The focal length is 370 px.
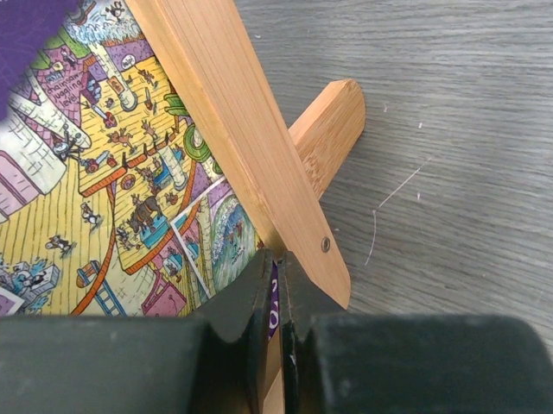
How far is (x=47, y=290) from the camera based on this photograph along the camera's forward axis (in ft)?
0.314

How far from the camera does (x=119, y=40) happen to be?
110mm

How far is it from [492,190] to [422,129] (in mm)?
43

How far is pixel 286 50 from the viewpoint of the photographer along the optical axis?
9.30 inches

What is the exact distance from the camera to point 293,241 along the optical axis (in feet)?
0.482

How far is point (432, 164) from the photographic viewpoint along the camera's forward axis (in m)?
0.178

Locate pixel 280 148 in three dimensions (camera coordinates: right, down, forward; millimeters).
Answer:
(2, -22, 141)

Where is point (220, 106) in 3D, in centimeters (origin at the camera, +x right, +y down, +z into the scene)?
(-1.8, -3.2, 11.9)

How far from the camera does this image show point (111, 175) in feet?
0.363

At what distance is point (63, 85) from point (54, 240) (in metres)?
0.042

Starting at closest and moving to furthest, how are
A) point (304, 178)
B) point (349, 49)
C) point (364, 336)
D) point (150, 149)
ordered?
point (364, 336), point (150, 149), point (304, 178), point (349, 49)

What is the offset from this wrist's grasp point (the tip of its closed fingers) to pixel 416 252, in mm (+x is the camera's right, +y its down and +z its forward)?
(69, 2, 30)

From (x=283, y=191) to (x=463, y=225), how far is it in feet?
0.285

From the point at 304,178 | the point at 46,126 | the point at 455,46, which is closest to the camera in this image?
the point at 46,126

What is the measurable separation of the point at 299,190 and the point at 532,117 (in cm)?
10.3

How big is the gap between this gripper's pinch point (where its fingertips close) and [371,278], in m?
0.068

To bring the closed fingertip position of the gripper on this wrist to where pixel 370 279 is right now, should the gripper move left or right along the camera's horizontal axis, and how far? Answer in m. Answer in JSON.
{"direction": "right", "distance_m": 0.050}

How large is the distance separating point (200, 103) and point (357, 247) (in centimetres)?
11.7

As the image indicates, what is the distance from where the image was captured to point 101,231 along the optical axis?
0.108 m

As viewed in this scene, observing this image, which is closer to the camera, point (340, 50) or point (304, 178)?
point (304, 178)

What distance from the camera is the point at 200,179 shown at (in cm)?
13.1

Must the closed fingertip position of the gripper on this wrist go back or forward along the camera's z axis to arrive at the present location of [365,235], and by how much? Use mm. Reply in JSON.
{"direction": "forward", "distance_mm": 47}

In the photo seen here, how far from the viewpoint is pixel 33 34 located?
9.5 cm

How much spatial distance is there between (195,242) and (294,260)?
0.113 ft

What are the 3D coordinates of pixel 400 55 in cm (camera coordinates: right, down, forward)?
(6.4, -7.8, 19.1)

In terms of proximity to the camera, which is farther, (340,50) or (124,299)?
(340,50)
